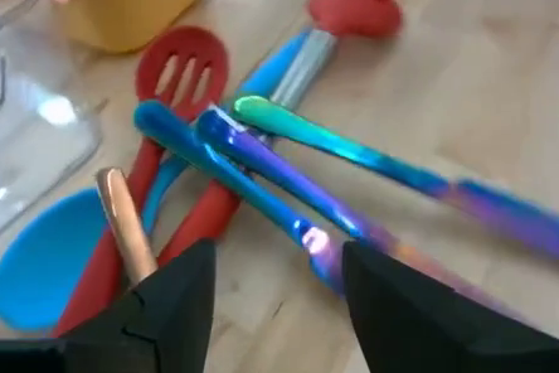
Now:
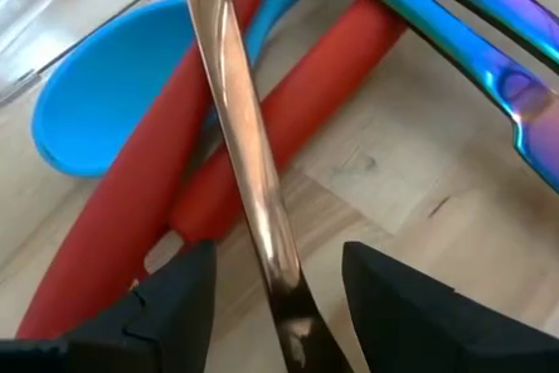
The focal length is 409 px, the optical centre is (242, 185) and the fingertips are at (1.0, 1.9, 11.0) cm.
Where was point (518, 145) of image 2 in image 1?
[310, 268]
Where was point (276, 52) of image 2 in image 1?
[162, 223]
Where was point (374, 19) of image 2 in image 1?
[221, 197]
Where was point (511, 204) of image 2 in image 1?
[318, 303]
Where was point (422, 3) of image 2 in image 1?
[249, 183]
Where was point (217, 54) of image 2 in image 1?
[123, 229]
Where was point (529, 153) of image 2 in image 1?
[316, 272]
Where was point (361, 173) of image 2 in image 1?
[230, 293]
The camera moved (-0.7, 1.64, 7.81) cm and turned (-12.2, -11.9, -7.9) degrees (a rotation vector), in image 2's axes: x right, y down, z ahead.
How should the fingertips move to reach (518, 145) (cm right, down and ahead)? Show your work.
Match in image 1: (310, 268)
Lens distortion: small
Without the rotation = (310, 268) rotated by (12.2, 11.9, 7.9) degrees = (392, 197)
Disparity in x = 392 - 518 = -126 px
Pixels from centre = 392 - 242 = 150 px
Depth = (focal length × move right - pixels from centre × move ahead) / disparity = (409 × (-0.7) - 150 × 7.81) / (-126) = (-286.3 - 1171.5) / (-126) = -1457.8 / (-126) = 11.6 cm
Right of the camera = (x - centre x) × depth / focal length = (518 - 242) × 11.6 / 409 = 7.8 cm
Down from the camera = (y - centre y) × depth / focal length = (145 - 185) × 11.6 / 409 = -1.1 cm
From the fingertips = (right, down, depth) - fingertips = (7.8, -1.1, 11.6) - (1.0, 1.9, 11.0) = (6.8, -3.0, 0.6) cm
If I closed now, would that point be between the fingertips? no
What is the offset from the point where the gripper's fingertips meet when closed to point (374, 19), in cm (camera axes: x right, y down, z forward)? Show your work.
Match in image 1: (221, 197)
Lens distortion: small
Without the rotation = (221, 197) rotated by (12.2, 11.9, 7.9) degrees = (312, 112)
Disparity in y = 112 - 19 = 93 px
Pixels from centre = 112 - 185 = -73 px
Depth = (focal length × move down - pixels from centre × move ahead) / disparity = (409 × 1.64 - (-73) × 7.81) / 93 = (670.76 - (-570.13)) / 93 = 1240.89 / 93 = 13.3 cm
Right of the camera = (x - centre x) × depth / focal length = (374 - 242) × 13.3 / 409 = 4.3 cm
Down from the camera = (y - centre y) × depth / focal length = (19 - 185) × 13.3 / 409 = -5.4 cm
From the fingertips = (right, down, depth) - fingertips = (4.3, -5.4, 13.3) - (1.0, 1.9, 11.0) = (3.3, -7.3, 2.3) cm
If I closed now, would that point be between the fingertips? no
